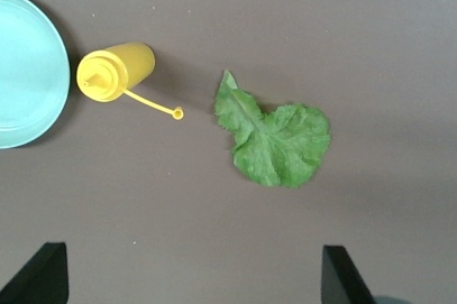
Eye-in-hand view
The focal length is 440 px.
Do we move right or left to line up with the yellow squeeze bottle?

Left

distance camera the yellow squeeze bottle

About 38.8 centimetres

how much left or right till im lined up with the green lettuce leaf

7.4 centimetres right

